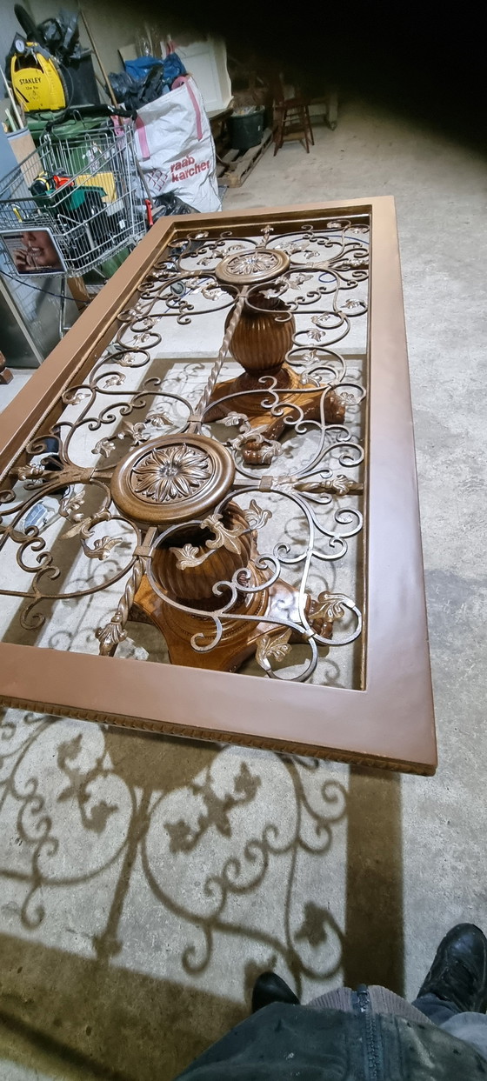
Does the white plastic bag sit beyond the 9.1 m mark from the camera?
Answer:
no
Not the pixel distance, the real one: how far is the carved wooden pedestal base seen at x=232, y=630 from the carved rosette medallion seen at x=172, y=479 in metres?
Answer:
0.61 m
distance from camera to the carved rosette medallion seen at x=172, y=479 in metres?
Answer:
1.52 m
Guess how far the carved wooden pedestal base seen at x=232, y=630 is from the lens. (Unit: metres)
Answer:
1.94 m
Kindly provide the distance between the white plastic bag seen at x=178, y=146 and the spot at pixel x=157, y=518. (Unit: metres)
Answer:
3.60 m
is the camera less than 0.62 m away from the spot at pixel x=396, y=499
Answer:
no
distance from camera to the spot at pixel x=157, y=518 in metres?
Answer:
1.46 m
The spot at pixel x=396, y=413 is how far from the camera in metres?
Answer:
1.65 m
